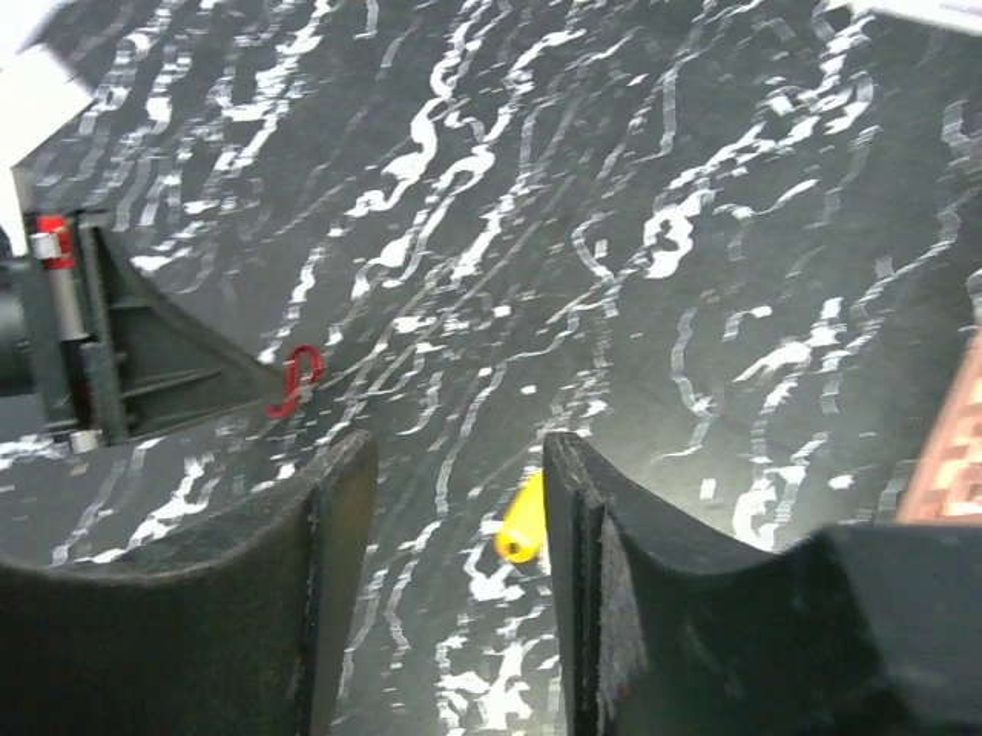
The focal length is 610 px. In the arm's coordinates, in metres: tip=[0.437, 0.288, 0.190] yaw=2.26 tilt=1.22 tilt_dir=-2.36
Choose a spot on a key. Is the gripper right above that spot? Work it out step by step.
Key: at (522, 523)
Where the gripper would land: (552, 511)
Offset right in the picture ≈ -0.015 m
Offset up in the picture ≈ -0.006 m
Picture right, in the arm's axes = (cos(yaw), sin(yaw)) = (cos(2.26), sin(2.26)) = (-0.636, 0.772)
Picture up, in the arm's axes = (-sin(yaw), cos(yaw)) = (-0.772, -0.636)
Move = offset right · picture right + offset up · picture up = -0.015 · (-0.636, 0.772) + (-0.006) · (-0.772, -0.636) = (0.014, -0.008) m
Goal = tip + move = (0.437, 0.288) + (0.014, -0.008) = (0.451, 0.280) m
Length of the move = √(0.014² + (-0.008)²) = 0.016 m
Lined up (within 0.02 m)? 0.016 < 0.02, so yes
